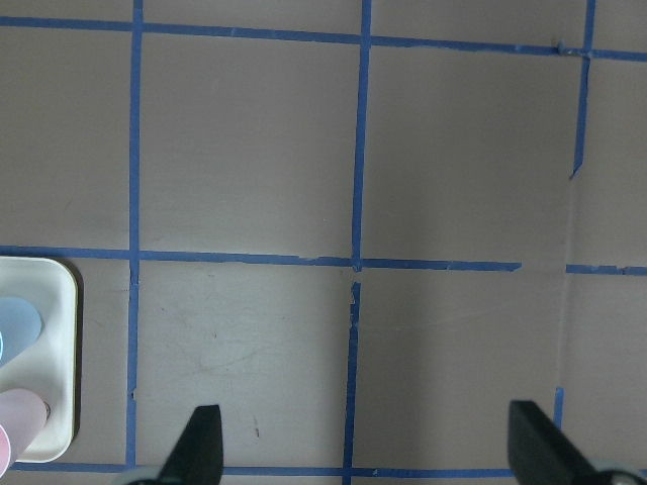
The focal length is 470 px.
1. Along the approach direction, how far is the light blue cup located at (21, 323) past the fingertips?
29.5 cm
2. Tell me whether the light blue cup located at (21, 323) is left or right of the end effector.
left
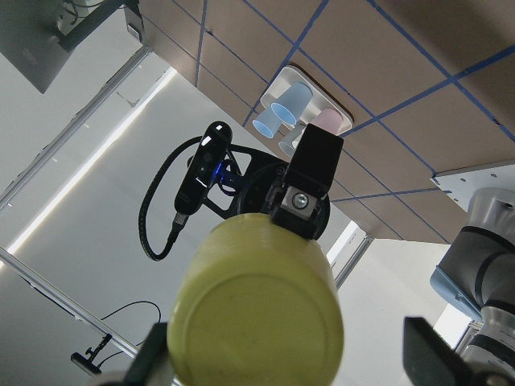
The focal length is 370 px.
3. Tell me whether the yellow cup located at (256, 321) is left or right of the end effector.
left
